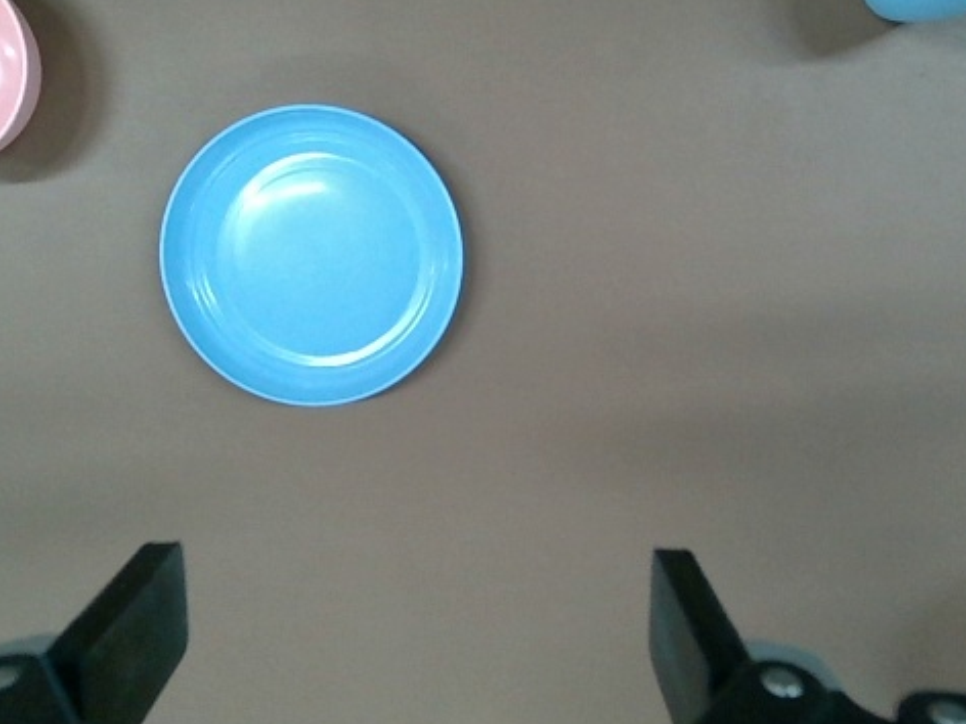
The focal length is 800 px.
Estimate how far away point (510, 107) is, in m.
0.54
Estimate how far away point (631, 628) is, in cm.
57.8
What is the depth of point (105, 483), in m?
0.56
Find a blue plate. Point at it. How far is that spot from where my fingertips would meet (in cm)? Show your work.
Where the fingertips would meet: at (425, 567), depth ~ 16.4 cm
Blue plate: at (312, 246), depth ~ 54.0 cm
Forward = object depth - fingertip depth = 54.0 - 16.4 = 37.6 cm
Right of the fingertips ~ -10.2 cm
Down from the fingertips ~ -8.2 cm
Distance = sqrt(forward**2 + right**2 + down**2) = sqrt(37.6**2 + (-10.2)**2 + (-8.2)**2) = 39.8 cm
